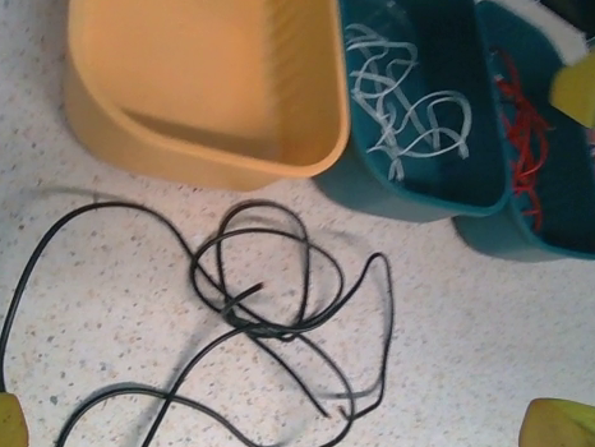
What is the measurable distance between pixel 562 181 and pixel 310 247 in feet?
1.051

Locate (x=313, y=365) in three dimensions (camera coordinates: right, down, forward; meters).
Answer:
(0.010, 0.092, 0.320)

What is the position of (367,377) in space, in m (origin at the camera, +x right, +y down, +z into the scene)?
(0.048, 0.107, 0.344)

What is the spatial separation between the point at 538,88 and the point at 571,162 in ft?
0.302

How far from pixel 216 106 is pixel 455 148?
21.6cm

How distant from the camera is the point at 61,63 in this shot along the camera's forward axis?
0.276 metres

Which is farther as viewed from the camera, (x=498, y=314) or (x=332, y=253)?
(x=498, y=314)

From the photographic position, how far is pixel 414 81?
469 millimetres

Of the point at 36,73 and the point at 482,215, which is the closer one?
the point at 36,73

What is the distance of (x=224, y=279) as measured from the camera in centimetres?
29.6

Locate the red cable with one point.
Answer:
(526, 146)

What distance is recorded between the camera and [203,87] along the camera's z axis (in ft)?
1.072

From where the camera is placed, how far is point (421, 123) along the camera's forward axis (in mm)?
454

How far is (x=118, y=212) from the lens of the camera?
27.0 cm

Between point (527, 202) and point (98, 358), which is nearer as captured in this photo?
point (98, 358)

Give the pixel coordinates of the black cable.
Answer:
(236,313)

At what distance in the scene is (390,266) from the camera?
1.280ft

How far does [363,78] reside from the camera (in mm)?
428

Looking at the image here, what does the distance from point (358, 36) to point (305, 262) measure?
0.722ft
